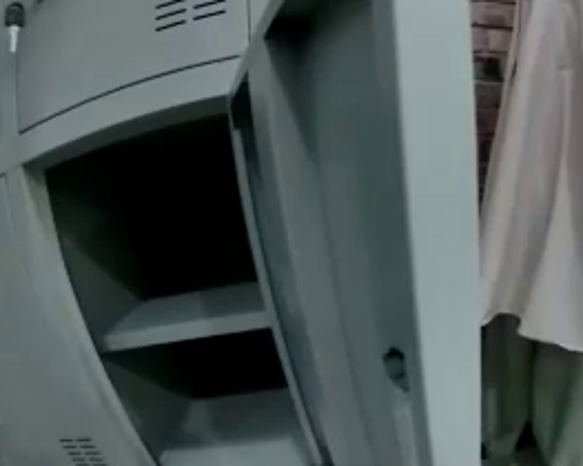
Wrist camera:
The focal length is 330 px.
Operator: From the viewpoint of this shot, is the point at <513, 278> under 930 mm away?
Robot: Yes.
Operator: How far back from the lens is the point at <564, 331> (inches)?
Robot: Its depth is about 12.7 in.
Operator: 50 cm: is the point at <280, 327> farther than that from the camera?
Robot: No.
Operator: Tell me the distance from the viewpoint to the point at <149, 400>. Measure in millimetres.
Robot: The point at <149, 400> sits about 497 mm away.
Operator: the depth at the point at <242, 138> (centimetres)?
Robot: Close to 29.5 cm.
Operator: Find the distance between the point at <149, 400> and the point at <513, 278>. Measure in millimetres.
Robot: It's about 596 mm.
